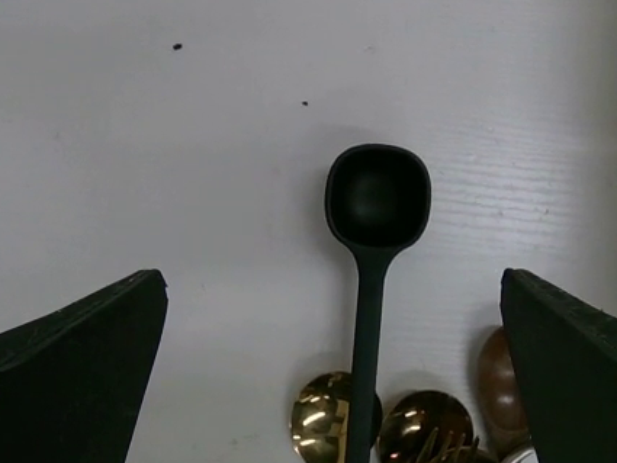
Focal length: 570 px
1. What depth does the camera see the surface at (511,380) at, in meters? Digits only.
0.237
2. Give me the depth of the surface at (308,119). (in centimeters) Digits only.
27.1
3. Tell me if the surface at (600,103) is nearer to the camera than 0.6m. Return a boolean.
True
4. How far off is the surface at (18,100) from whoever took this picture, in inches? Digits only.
11.0
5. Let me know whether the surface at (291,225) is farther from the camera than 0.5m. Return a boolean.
False
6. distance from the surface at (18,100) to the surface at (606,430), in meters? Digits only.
0.283
